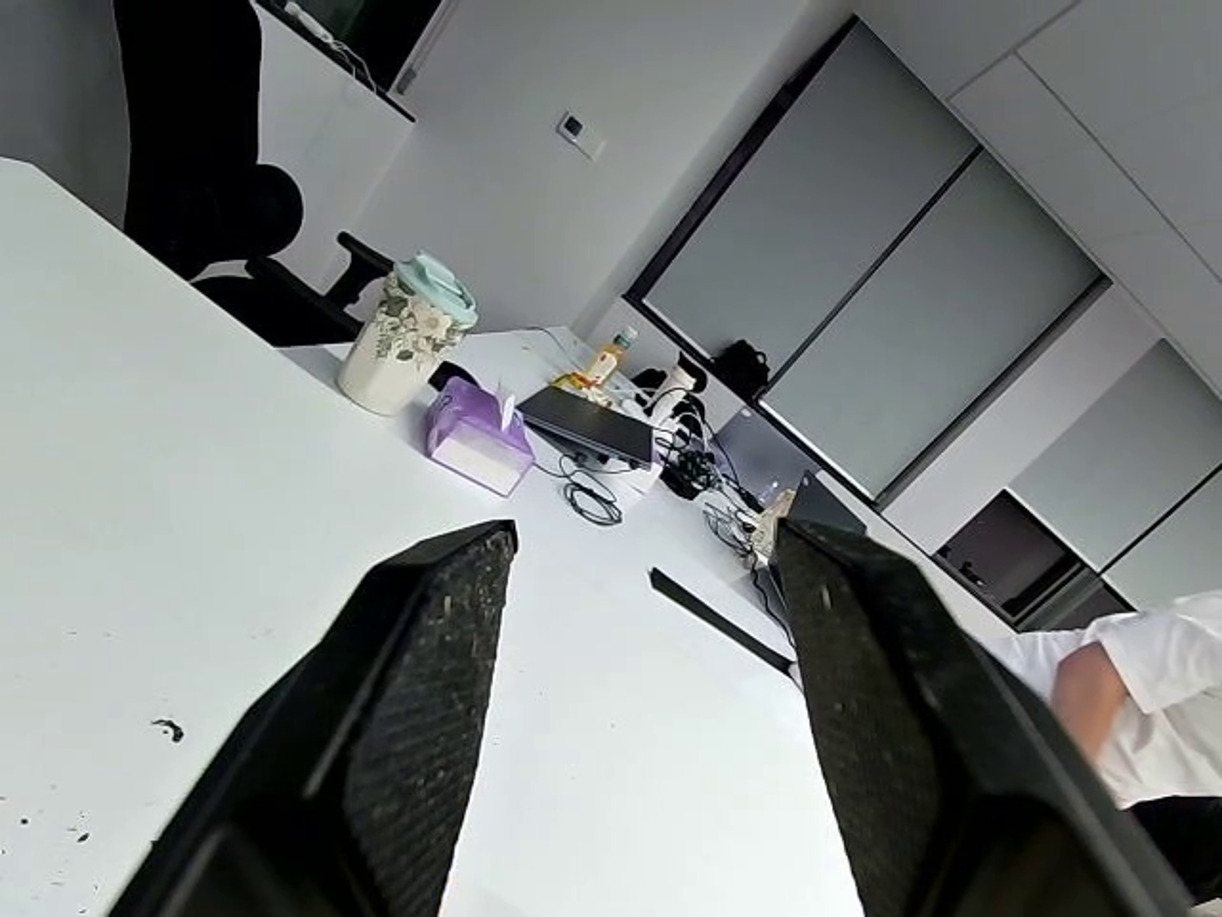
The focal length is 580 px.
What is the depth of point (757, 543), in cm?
130.2
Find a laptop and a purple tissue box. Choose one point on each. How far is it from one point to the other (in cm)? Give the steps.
Laptop: pixel (554, 411), depth: about 98.1 cm
Purple tissue box: pixel (464, 440), depth: about 59.1 cm
Gap across the image: about 9.5 cm
Depth gap = 98.1 - 59.1 = 39.0 cm
Total distance = sqrt(gap across the image^2 + depth gap^2) = sqrt(9.5^2 + 39.0^2) = 40.1 cm
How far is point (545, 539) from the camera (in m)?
0.63
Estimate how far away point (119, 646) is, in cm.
25.2
